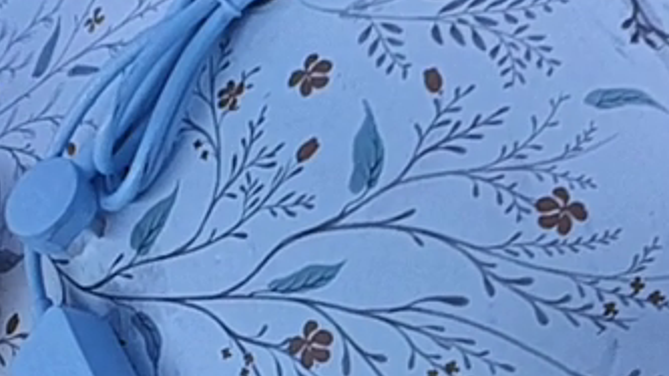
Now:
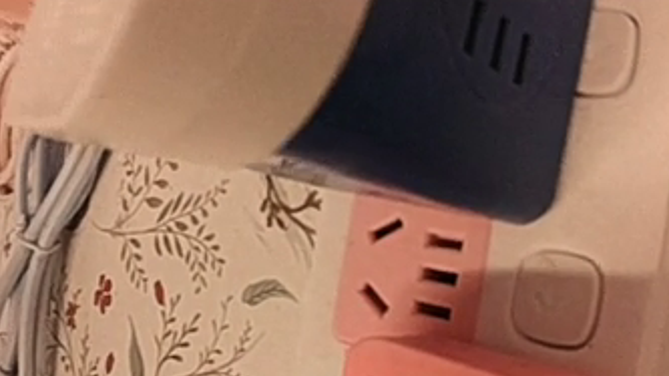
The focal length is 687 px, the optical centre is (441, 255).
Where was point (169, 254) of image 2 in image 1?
[459, 44]
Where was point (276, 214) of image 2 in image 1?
[644, 34]
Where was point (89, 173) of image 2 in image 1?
out of view
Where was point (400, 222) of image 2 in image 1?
out of view
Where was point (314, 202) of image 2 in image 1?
out of view
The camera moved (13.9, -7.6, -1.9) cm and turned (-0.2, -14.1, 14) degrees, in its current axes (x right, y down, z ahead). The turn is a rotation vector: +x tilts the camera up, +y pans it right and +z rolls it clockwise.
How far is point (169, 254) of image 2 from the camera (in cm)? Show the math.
Same point in image 1: (459, 44)
Lens distortion: too large to triangulate
Depth ≈ 23.3 cm
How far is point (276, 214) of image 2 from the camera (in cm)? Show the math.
Same point in image 1: (644, 34)
Lens distortion: too large to triangulate
Depth ≈ 19.9 cm
